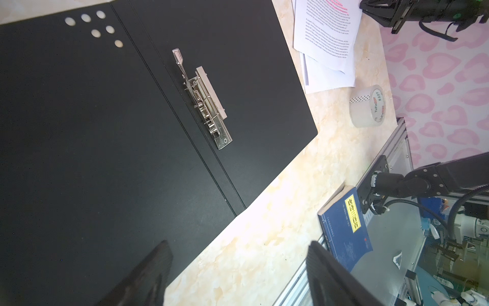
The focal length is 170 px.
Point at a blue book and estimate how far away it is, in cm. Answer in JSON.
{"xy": [342, 221], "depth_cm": 41.7}
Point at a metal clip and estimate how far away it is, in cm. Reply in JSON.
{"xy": [199, 87], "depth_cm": 22.6}
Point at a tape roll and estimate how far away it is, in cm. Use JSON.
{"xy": [367, 102], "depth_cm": 42.0}
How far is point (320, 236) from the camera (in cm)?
39.9
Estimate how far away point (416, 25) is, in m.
0.521
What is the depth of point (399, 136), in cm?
63.0
